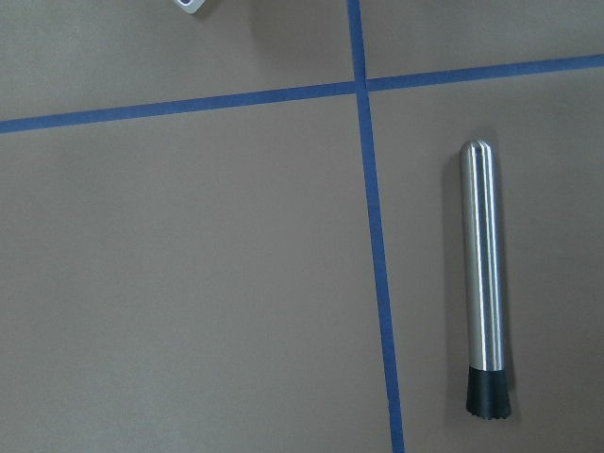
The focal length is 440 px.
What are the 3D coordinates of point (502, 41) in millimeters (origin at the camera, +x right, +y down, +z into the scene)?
(156, -147, 343)

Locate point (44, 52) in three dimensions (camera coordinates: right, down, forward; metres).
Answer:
(-0.208, -0.143, 0.352)

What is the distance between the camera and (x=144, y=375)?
35.8cm

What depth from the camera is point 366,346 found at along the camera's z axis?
0.353 metres

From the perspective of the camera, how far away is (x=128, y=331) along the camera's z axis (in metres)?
0.358

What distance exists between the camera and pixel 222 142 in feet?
1.151

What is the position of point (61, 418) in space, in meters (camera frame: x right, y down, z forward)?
(-0.199, 0.157, 0.361)

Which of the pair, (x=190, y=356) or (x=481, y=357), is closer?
(x=481, y=357)

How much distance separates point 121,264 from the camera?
0.356m

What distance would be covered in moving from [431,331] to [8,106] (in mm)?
387

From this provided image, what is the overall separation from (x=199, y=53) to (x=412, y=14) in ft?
0.560

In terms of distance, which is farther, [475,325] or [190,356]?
[190,356]

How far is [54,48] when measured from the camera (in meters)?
0.352

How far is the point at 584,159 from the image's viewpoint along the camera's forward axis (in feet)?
1.128

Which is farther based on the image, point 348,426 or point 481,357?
point 348,426

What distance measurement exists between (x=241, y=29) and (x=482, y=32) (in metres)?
0.190

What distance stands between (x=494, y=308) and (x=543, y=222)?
0.264ft

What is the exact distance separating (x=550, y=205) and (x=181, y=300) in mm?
303

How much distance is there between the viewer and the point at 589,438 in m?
0.351

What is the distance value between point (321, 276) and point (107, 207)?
0.597 feet

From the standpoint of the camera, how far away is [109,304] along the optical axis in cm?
35.7
